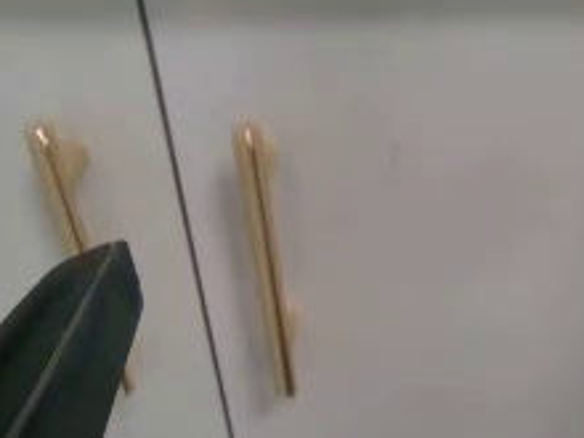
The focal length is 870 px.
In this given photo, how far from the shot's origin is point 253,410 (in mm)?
463

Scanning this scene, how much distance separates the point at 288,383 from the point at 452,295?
8.9cm

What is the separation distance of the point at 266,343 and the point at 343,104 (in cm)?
14.1

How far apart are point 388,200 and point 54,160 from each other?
0.133m

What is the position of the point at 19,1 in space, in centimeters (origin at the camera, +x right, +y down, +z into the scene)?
(-9.5, -7.6, 33.0)

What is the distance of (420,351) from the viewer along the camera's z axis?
42.6 centimetres

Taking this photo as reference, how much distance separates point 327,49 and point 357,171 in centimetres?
5.5

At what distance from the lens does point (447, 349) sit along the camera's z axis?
42.3 centimetres

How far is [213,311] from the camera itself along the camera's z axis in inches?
16.54

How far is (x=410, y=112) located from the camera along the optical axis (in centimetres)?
34.4

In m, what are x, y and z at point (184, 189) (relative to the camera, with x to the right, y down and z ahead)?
(-0.044, -0.012, 0.377)

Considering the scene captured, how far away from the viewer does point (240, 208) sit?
380 millimetres

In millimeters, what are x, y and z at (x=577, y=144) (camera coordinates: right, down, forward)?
(115, -30, 345)

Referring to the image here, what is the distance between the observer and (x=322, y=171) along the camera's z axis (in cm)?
36.4

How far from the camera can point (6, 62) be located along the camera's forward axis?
13.61 inches

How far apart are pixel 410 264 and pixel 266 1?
0.134 metres

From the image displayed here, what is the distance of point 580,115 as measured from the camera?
1.106ft

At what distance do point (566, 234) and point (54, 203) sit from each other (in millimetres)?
214
